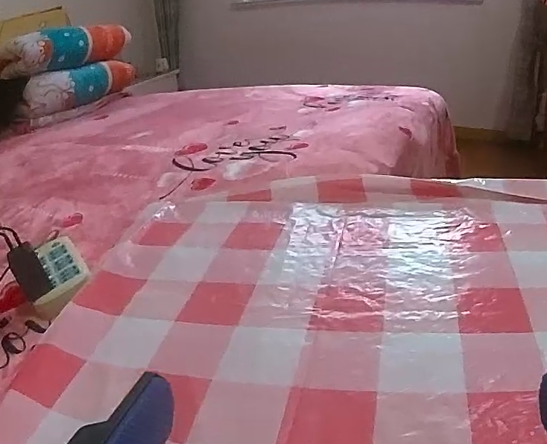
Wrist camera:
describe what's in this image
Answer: A table with a glossy red and white checked cover stands in front of a bed with a pink blanket, with two stacked pillows at the far left and gripper tips at the bottom edge.
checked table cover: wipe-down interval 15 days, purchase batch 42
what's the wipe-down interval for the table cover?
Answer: 15 days
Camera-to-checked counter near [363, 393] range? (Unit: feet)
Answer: 0.9 ft
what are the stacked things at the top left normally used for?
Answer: They look like pillows, which are used to rest your head on.
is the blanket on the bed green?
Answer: No, it's pink.
